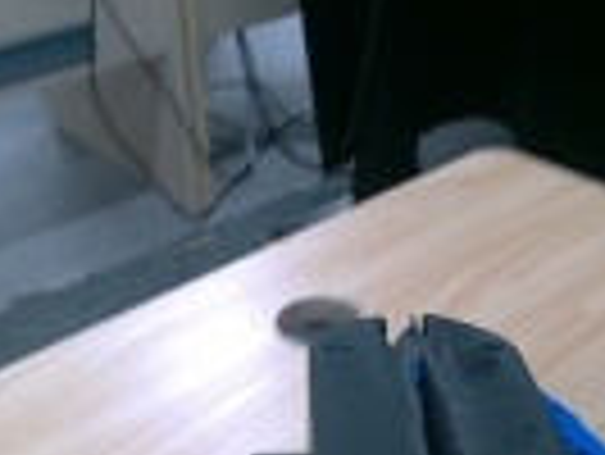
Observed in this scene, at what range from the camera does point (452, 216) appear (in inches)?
25.98

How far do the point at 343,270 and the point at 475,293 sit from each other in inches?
3.20

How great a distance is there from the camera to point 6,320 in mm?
1595

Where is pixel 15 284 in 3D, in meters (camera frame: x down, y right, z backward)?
(0.100, -0.490, -1.686)

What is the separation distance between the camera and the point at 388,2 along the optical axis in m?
1.637

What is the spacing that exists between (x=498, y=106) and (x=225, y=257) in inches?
21.60

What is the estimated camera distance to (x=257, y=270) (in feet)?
1.990

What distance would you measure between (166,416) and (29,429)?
6.8 centimetres

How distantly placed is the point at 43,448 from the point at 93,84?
1.562 meters

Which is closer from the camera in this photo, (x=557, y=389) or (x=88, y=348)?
(x=557, y=389)

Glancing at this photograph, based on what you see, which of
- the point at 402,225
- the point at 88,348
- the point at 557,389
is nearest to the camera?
the point at 557,389

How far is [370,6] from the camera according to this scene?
1.656 m

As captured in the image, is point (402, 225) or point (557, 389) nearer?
point (557, 389)

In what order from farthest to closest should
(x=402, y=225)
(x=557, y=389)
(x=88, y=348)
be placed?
1. (x=402, y=225)
2. (x=88, y=348)
3. (x=557, y=389)

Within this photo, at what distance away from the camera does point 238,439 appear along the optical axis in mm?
473

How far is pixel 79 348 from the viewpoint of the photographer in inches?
21.36

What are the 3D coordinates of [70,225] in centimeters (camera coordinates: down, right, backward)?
(0.0, -43.4, -186.0)

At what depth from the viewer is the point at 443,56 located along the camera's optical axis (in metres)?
1.754

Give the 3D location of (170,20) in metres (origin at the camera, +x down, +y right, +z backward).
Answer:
(-0.349, -0.227, -1.747)

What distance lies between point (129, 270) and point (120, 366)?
120.7 centimetres

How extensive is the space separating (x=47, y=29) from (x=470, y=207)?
43.61 inches

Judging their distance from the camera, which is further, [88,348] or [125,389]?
[88,348]

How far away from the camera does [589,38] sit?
154.2 cm
